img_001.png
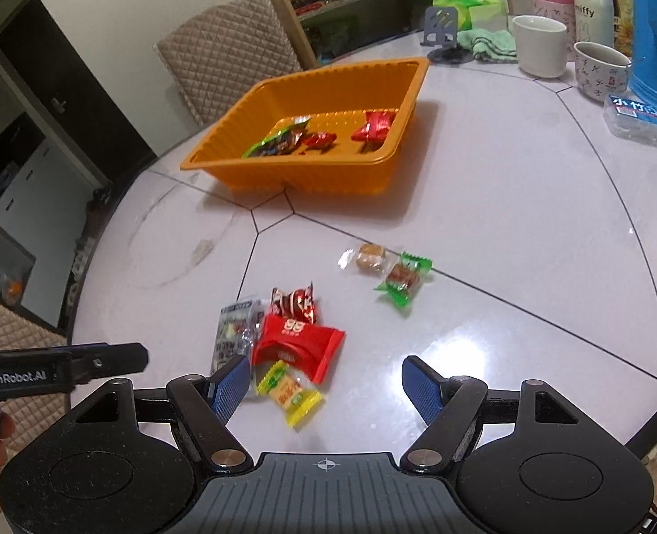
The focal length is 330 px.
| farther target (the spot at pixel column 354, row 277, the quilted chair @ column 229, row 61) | The quilted chair @ column 229, row 61. |
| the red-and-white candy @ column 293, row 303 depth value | 10.4 inches. |
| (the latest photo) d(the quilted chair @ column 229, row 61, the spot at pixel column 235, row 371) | 47.1 inches. |
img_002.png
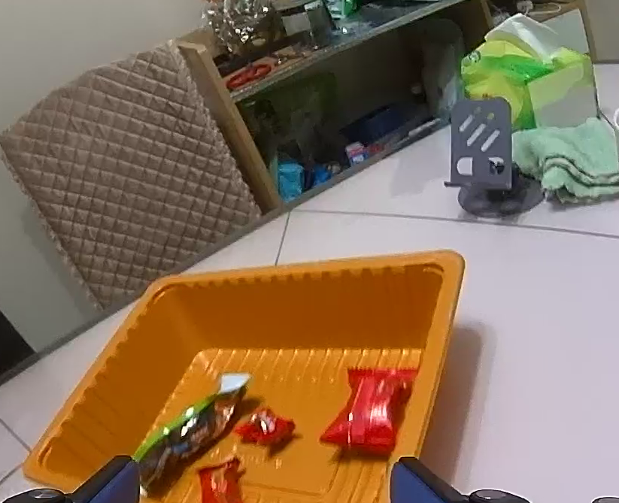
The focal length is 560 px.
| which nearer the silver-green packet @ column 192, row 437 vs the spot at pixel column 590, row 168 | The silver-green packet @ column 192, row 437. |
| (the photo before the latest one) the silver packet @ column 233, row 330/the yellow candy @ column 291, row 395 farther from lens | The silver packet. |
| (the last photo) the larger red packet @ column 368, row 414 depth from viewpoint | 12.7 inches. |
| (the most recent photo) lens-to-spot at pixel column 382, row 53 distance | 56.5 inches. |
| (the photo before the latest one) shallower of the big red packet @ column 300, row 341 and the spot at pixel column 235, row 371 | The spot at pixel column 235, row 371. |
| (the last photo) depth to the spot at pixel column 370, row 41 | 56.2 inches. |
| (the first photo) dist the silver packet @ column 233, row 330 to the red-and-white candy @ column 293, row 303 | 2.2 inches. |
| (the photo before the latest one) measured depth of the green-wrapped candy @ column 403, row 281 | 9.6 inches. |
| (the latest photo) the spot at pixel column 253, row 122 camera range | 51.8 inches. |
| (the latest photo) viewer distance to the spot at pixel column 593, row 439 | 11.1 inches. |
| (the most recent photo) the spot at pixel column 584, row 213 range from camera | 17.6 inches. |
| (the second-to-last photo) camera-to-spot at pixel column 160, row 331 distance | 12.8 inches. |
